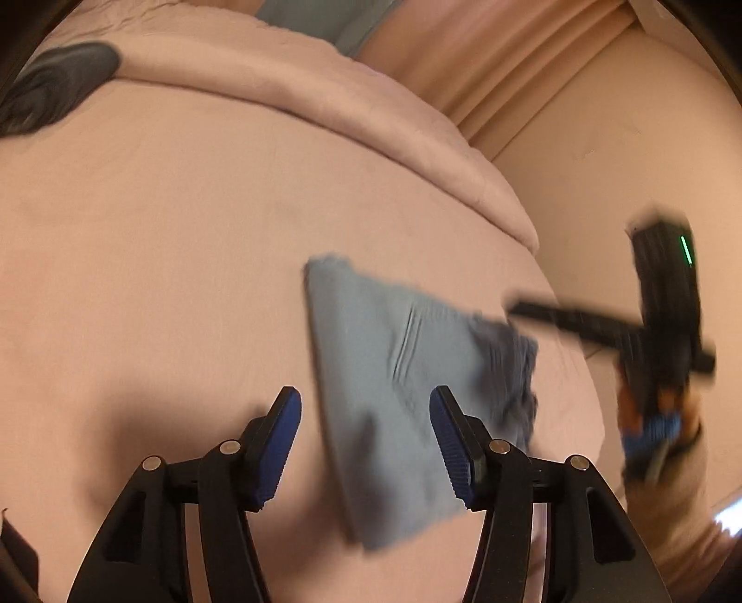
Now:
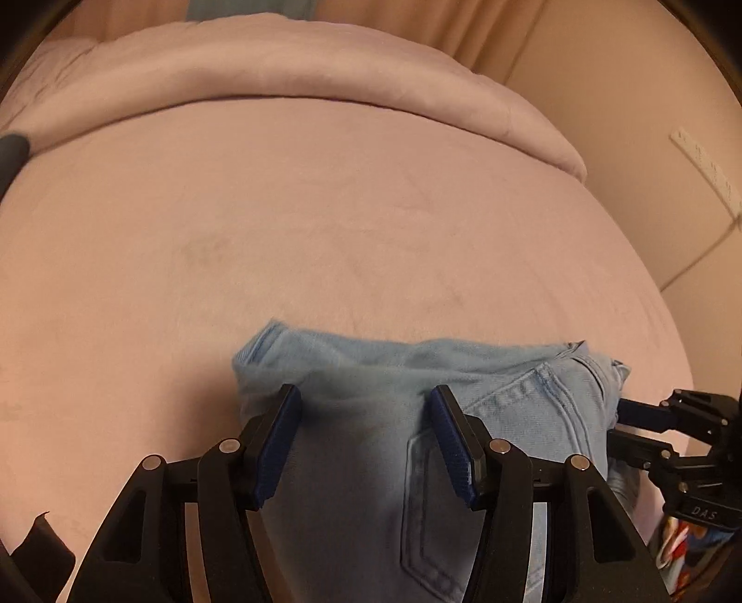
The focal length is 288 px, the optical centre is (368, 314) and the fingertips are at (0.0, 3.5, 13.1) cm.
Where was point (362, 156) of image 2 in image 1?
[374, 191]
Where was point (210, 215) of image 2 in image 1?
[287, 191]
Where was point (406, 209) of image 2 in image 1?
[395, 231]
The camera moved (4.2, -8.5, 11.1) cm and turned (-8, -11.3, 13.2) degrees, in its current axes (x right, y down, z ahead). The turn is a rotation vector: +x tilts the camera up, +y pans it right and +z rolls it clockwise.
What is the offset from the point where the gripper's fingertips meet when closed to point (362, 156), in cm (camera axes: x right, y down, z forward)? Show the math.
In image 1: (374, 191)
Lens distortion: noticeable, but triangulation still works here
Corrected for the turn = (374, 191) rotated by (8, 11.3, -13.2) degrees = (398, 133)
Disparity in x = 398 - 362 = 36 px
Pixels from centre = 398 - 368 = 30 px
Depth = (focal length * move right - pixels from centre * move ahead) / disparity = (288 * 4.2 - 30 * 11.1) / 36 = (1209.6 - 333) / 36 = 876.6 / 36 = 24.4 cm
Right of the camera ≈ -0.5 cm
Down from the camera ≈ -15.0 cm
From the fingertips = (right, down, depth) - fingertips = (-0.5, -15.0, 24.4) - (0.0, 3.5, 13.1) = (-0.5, -18.5, 11.3) cm
Would the fingertips close on that exact spot? no
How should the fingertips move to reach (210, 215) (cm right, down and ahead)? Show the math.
In image 1: (287, 191)
Lens distortion: too large to triangulate
Depth ≈ 16.1 cm
Right of the camera ≈ -10.4 cm
Down from the camera ≈ -6.5 cm
From the fingertips = (right, down, depth) - fingertips = (-10.4, -6.5, 16.1) - (0.0, 3.5, 13.1) = (-10.4, -10.0, 3.0) cm
Would the fingertips close on that exact spot? no
